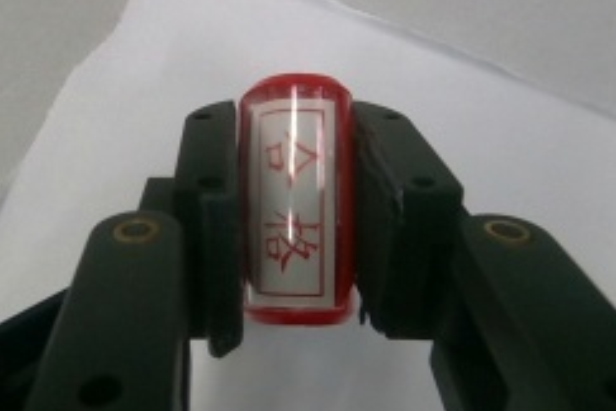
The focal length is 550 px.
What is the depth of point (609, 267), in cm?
13.6
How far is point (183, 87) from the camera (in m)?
0.137
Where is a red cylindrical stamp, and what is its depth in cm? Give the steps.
Pixel: (295, 161)
Edges: (293, 74), (298, 323)
Size in pixels = sqrt((298 - 293)^2 + (323 - 74)^2) = 249 px
Actual size: about 4.5 cm
Distance = focal length * actual size / size in pixels = 550 * 4.5 / 249 = 9.9 cm
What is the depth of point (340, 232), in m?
0.100
